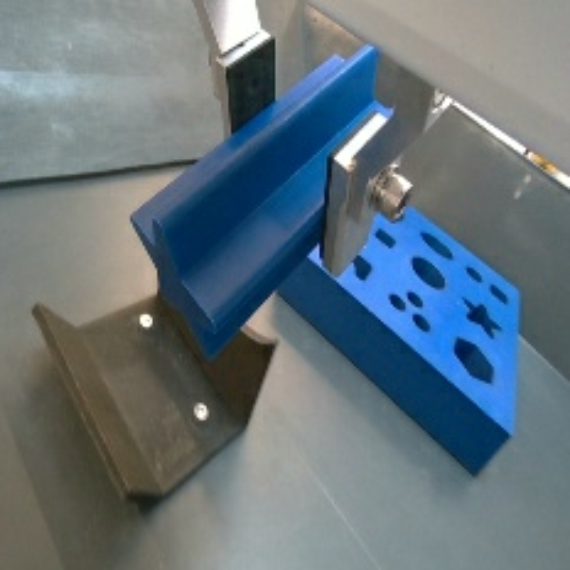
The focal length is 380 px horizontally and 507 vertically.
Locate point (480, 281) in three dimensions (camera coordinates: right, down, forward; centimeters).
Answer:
(24.4, -0.4, 48.2)

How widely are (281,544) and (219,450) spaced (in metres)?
0.063

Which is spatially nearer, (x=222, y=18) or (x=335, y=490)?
(x=222, y=18)

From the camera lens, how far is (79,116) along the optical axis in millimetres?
395

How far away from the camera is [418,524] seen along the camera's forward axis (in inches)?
11.84

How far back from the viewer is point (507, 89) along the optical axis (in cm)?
6.1

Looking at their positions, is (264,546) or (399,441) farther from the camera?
(399,441)

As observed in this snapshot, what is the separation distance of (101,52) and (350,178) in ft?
1.364

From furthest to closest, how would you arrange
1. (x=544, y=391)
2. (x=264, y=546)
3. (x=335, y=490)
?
1. (x=544, y=391)
2. (x=335, y=490)
3. (x=264, y=546)

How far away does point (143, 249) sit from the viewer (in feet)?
1.212

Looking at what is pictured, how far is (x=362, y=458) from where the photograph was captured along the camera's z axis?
1.045ft

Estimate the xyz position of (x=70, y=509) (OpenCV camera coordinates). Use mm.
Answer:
(-125, 98, 220)

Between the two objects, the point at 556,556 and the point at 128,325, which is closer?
the point at 128,325

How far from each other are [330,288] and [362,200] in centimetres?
25.2

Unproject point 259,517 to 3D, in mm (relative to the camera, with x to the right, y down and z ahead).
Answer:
(-17, 117, 258)

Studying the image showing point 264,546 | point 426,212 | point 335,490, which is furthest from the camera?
point 426,212

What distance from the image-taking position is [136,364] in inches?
11.19

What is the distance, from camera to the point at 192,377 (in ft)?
0.970

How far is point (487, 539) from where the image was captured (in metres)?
0.316

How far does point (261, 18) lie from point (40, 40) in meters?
0.341

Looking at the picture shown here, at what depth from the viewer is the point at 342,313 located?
1.215 ft

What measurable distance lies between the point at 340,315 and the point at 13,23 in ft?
1.251

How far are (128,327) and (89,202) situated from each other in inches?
5.58
